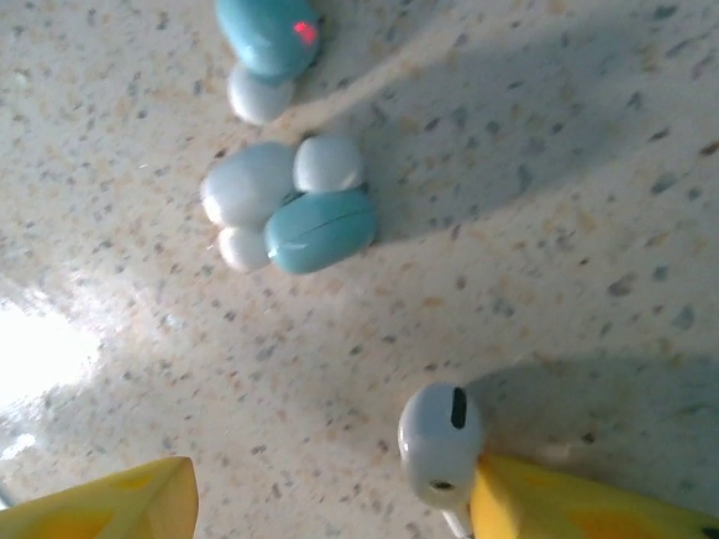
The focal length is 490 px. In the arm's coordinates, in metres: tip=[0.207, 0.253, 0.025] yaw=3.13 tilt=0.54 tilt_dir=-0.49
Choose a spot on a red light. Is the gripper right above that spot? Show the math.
Red light: at (305, 31)
Where the gripper would land: (367, 442)
Gap right in the image ≈ -0.007 m
Gap up in the image ≈ 0.082 m
Image right, in the arm's axes = (cos(yaw), sin(yaw)) = (cos(3.13), sin(3.13)) = (-1.000, 0.012)
Image up, in the arm's axes = (-sin(yaw), cos(yaw)) = (-0.012, -1.000)
Move = gap right * image right + gap up * image up = -0.007 * (-1.000, 0.012) + 0.082 * (-0.012, -1.000) = (0.006, -0.082) m
New position = tip + move = (0.207, 0.253) + (0.006, -0.082) = (0.213, 0.171) m
Length of the move = sqrt(0.006^2 + (-0.082)^2) = 0.082 m
Lined up (within 0.02 m)? 0.082 >= 0.02, so no
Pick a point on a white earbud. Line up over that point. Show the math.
White earbud: at (437, 451)
Where the gripper would land: (367, 442)
Gap right in the image ≈ 0.020 m
Gap up in the image ≈ 0.009 m
Image right, in the arm's axes = (cos(yaw), sin(yaw)) = (cos(3.13), sin(3.13)) = (-1.000, 0.012)
Image up, in the arm's axes = (-sin(yaw), cos(yaw)) = (-0.012, -1.000)
Move = gap right * image right + gap up * image up = 0.020 * (-1.000, 0.012) + 0.009 * (-0.012, -1.000) = (-0.020, -0.009) m
New position = tip + move = (0.207, 0.253) + (-0.020, -0.009) = (0.187, 0.244) m
Length of the move = sqrt((-0.020)^2 + (-0.009)^2) = 0.022 m
Lined up before the move (within 0.02 m)? 0.022 >= 0.02, so no
